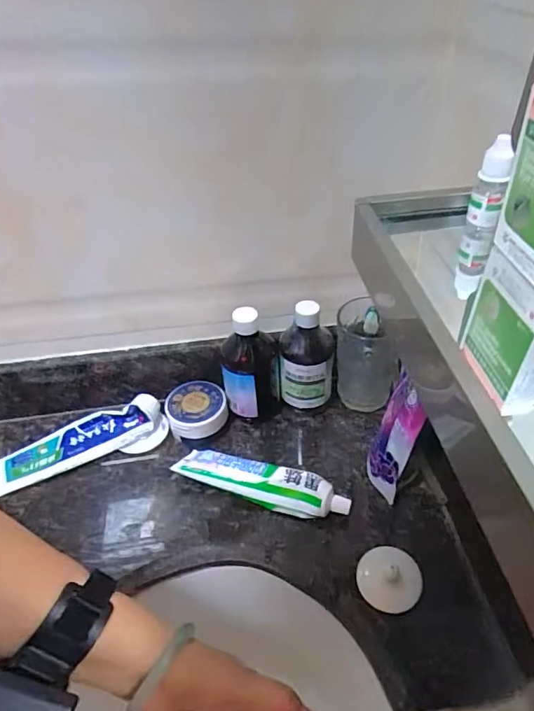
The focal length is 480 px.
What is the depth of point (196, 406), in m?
0.536
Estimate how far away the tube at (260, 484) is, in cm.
49.2
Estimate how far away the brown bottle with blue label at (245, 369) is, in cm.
53.7
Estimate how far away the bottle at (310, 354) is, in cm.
55.2
